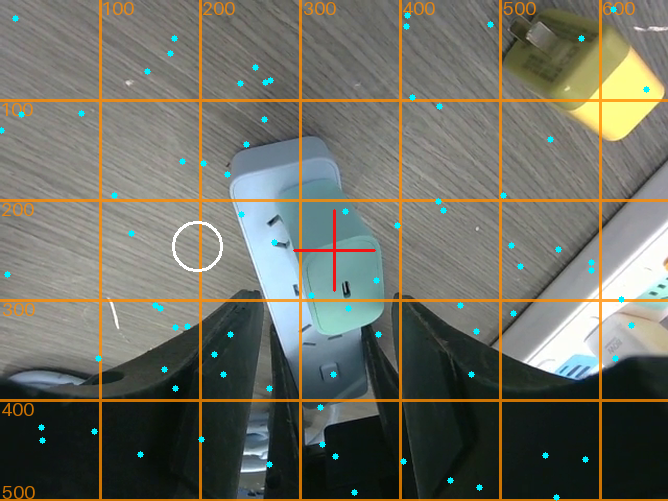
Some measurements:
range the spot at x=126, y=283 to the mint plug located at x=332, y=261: 5 inches.
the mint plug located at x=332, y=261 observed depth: 5 inches.
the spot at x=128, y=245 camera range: 8 inches.
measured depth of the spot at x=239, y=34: 6 inches.
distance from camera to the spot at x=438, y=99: 7 inches.
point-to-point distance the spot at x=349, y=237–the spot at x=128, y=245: 5 inches.
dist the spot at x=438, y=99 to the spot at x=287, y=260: 4 inches.
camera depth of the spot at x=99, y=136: 6 inches.
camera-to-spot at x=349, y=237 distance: 5 inches.
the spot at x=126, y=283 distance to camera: 8 inches.
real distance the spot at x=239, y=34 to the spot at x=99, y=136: 3 inches.
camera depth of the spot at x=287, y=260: 7 inches.
